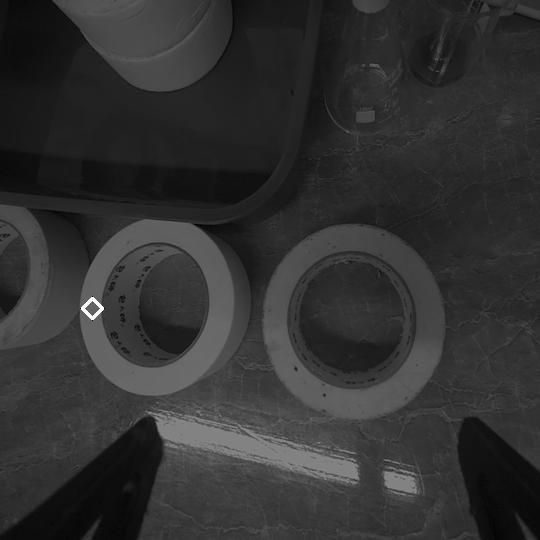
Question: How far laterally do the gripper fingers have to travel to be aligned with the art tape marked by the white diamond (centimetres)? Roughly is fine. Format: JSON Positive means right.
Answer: {"right_cm": -15}

